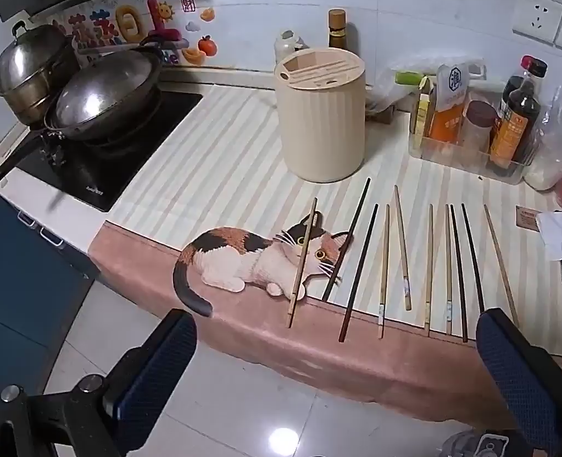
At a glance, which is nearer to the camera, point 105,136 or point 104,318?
point 105,136

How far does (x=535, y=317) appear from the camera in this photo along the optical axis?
1.347ft

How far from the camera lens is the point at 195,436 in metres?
1.042

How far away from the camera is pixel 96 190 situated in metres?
0.690

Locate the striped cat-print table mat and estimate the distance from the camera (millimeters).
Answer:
(223, 180), 643 millimeters

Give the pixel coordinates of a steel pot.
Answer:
[34,64]

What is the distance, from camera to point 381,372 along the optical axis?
42.1 cm

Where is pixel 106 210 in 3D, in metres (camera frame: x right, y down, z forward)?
(-0.375, -0.033, 0.651)

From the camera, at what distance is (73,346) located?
1240 mm

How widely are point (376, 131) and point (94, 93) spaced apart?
0.653 m

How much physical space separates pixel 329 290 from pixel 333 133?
243 mm

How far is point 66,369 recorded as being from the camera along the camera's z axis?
1.188 meters

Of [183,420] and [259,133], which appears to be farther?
[183,420]

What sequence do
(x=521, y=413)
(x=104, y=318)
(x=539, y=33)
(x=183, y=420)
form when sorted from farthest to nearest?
(x=104, y=318) > (x=183, y=420) > (x=539, y=33) > (x=521, y=413)

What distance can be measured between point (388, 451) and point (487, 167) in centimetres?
97.3

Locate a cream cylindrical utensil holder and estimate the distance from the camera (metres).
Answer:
[321, 116], 0.484 metres

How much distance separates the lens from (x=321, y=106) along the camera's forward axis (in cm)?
46.8

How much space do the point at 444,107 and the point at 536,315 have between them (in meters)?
0.398

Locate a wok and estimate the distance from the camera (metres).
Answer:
(105, 103), 0.664 metres

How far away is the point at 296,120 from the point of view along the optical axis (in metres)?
0.508

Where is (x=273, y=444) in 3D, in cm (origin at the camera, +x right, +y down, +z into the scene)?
(-5.3, 74.9, 100.7)
